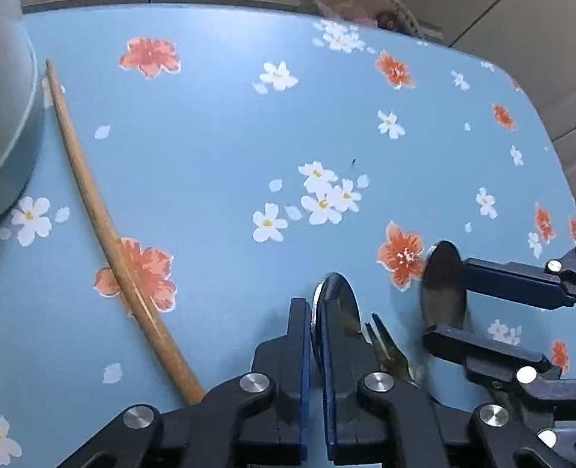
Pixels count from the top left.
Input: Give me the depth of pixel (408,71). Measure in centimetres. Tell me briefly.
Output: 22.1 centimeters.
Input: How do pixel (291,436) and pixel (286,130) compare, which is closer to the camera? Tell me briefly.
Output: Pixel (291,436).
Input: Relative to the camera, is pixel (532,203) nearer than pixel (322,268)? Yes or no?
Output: no
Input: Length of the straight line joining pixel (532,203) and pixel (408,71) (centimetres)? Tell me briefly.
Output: Close to 13.4 centimeters.
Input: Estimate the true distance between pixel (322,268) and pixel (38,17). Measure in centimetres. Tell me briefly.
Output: approx 19.3 centimeters
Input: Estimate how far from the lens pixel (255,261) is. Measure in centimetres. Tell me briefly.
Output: The camera is 14.3 centimeters from pixel (255,261).
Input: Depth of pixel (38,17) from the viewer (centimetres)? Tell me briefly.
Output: I'd estimate 13.6 centimeters.
